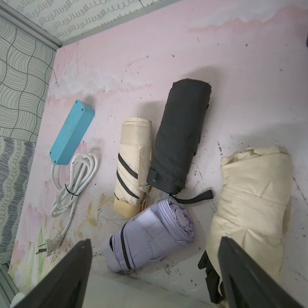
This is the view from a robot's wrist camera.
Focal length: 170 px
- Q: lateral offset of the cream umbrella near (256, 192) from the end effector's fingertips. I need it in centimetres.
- Right: 9.9 cm
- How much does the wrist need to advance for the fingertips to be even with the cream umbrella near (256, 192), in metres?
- 0.071 m
